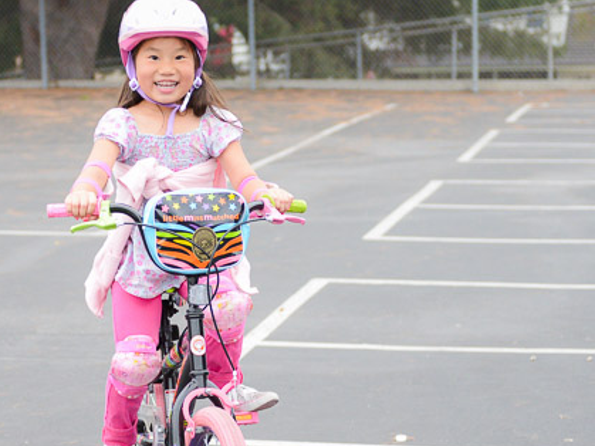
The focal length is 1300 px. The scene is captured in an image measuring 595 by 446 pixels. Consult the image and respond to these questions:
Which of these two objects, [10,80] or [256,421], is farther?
[10,80]

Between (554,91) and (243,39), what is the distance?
6115 millimetres

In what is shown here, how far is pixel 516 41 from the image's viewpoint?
969 inches

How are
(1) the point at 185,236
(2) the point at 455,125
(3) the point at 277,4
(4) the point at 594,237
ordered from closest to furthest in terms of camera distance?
(1) the point at 185,236
(4) the point at 594,237
(2) the point at 455,125
(3) the point at 277,4

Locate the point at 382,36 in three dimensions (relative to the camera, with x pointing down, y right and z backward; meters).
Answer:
(-3.63, 1.66, -25.38)

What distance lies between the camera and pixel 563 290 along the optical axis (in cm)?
835

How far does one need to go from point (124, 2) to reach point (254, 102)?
4471mm

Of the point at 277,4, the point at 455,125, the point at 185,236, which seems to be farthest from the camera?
the point at 277,4

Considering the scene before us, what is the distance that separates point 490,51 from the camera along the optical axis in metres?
24.6

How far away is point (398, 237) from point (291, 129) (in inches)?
343

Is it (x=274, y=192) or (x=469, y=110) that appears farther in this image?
(x=469, y=110)

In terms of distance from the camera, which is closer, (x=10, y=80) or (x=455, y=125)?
(x=455, y=125)

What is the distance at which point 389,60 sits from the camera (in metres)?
25.4

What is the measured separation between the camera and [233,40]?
83.6 feet

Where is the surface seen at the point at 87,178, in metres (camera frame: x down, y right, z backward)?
(-0.14, -0.64, -3.96)

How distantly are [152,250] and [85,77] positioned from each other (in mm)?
22528

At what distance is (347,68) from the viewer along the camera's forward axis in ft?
85.2

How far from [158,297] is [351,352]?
9.42 ft

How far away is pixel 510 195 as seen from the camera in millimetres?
12553

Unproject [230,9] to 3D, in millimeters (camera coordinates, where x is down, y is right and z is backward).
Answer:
(-4071, -1271, -24903)

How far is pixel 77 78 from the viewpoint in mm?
25556

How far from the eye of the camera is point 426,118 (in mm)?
20026

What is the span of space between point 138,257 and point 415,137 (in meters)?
13.9
